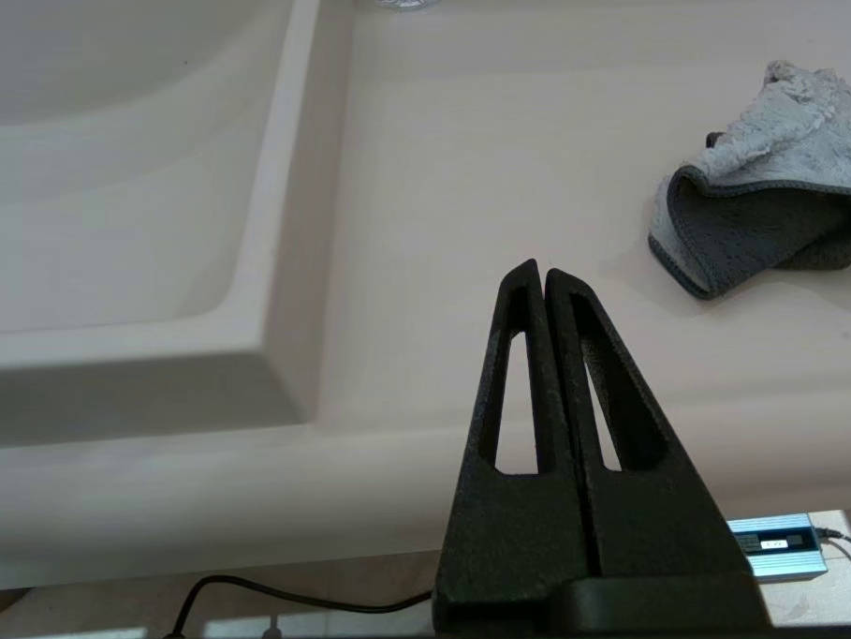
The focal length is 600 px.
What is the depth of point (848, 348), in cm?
26.4
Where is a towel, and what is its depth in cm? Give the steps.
Pixel: (790, 191)
Endpoints: (782, 61), (800, 269)
Apparent size = sqrt((800 - 782)^2 + (269 - 61)^2) = 209 px
Real size ≈ 9.3 cm
Distance from the camera = focal length * real size / apparent size = 600 * 9.3 / 209 = 26.7 cm
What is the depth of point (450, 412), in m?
0.244
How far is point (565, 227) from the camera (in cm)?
29.6
